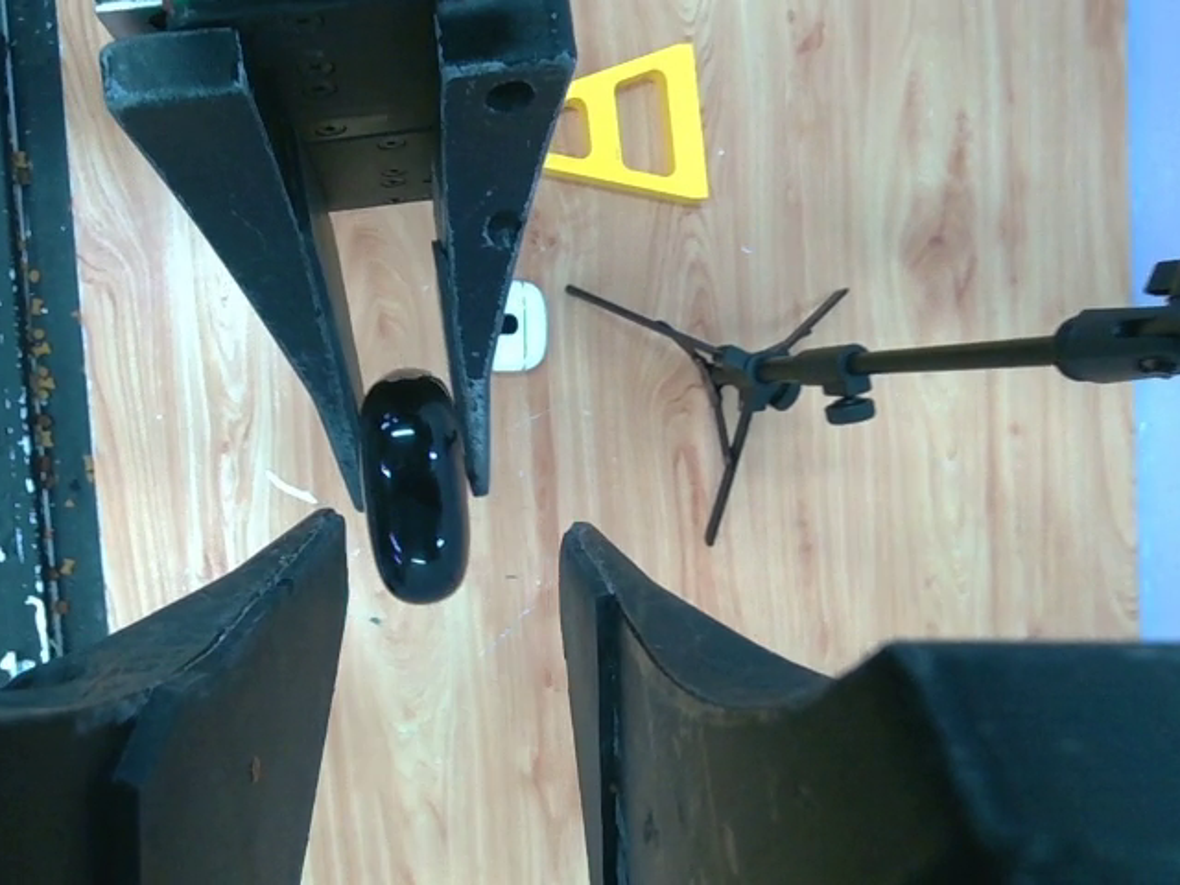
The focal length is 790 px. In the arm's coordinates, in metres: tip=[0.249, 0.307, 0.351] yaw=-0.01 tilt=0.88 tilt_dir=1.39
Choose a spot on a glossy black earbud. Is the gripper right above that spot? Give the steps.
Glossy black earbud: pixel (412, 443)
Spot straight below the gripper: (434, 519)
Error right in the picture ~ -0.004 m
Error up in the picture ~ 0.017 m
Picture right, in the arm's axes = (cos(yaw), sin(yaw)) = (cos(-0.01), sin(-0.01)) = (1.000, -0.010)
Picture up, in the arm's axes = (-sin(yaw), cos(yaw)) = (0.010, 1.000)
Move = error right * picture right + error up * picture up = -0.004 * (1.000, -0.010) + 0.017 * (0.010, 1.000) = (-0.004, 0.017) m
New position = tip + move = (0.249, 0.307) + (-0.004, 0.017) = (0.245, 0.324) m
Length of the move = sqrt((-0.004)**2 + 0.017**2) = 0.017 m
Lined up (within 0.02 m)? 0.017 < 0.02, so yes
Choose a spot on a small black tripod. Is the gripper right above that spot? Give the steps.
Small black tripod: pixel (1112, 345)
Spot straight below the gripper: (434, 519)
Error right in the picture ~ 0.200 m
Error up in the picture ~ 0.042 m
Picture right, in the arm's axes = (cos(yaw), sin(yaw)) = (cos(-0.01), sin(-0.01)) = (1.000, -0.010)
Picture up, in the arm's axes = (-sin(yaw), cos(yaw)) = (0.010, 1.000)
Move = error right * picture right + error up * picture up = 0.200 * (1.000, -0.010) + 0.042 * (0.010, 1.000) = (0.200, 0.040) m
New position = tip + move = (0.249, 0.307) + (0.200, 0.040) = (0.449, 0.347) m
Length of the move = sqrt(0.200**2 + 0.040**2) = 0.204 m
Lined up (within 0.02 m)? 0.204 >= 0.02, so no
